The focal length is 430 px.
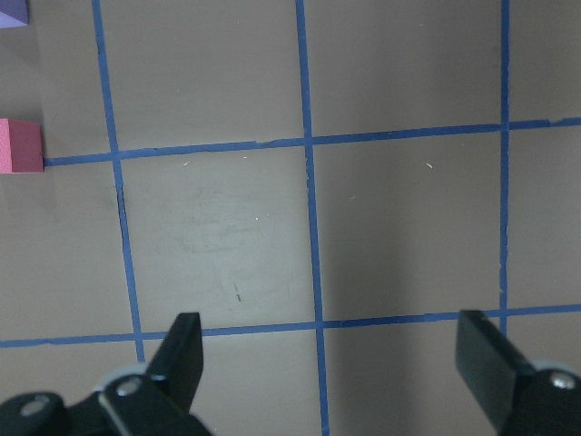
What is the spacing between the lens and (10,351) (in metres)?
0.568

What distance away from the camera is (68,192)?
0.536 metres

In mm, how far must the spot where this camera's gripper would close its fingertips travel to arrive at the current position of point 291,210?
381

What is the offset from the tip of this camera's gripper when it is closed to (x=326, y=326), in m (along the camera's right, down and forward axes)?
(0.026, 0.106, 0.400)

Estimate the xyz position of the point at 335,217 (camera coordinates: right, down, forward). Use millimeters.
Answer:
(47, 1, 538)

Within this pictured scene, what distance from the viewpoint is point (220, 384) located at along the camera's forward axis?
0.572 metres

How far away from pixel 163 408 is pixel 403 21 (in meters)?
0.517

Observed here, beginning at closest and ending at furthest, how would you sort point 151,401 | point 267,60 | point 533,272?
1. point 151,401
2. point 267,60
3. point 533,272

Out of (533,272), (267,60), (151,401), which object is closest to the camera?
(151,401)

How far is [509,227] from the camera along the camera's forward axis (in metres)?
0.537

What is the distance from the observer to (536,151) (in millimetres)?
523

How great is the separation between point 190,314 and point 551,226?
534 millimetres

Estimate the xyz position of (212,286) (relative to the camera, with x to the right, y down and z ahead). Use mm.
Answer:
(-111, 91, 552)

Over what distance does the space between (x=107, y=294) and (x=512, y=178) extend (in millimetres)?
538

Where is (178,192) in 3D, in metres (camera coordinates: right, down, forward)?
(-0.151, -0.031, 0.535)

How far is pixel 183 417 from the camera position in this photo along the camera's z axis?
3.20 inches

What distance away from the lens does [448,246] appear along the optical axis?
0.542 metres

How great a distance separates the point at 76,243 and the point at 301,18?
0.398 metres

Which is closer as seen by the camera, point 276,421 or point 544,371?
point 544,371

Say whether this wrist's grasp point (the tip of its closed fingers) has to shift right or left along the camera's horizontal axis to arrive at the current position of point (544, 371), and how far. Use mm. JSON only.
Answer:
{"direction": "right", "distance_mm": 49}

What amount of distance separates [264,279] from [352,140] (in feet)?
0.685

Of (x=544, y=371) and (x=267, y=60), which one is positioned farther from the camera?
(x=267, y=60)

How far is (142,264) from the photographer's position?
549 millimetres

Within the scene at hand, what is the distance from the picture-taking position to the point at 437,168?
1.730 ft

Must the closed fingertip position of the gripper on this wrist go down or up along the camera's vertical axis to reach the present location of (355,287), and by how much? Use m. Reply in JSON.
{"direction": "down", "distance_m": 0.053}

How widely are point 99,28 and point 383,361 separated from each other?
0.550m

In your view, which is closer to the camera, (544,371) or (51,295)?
(544,371)
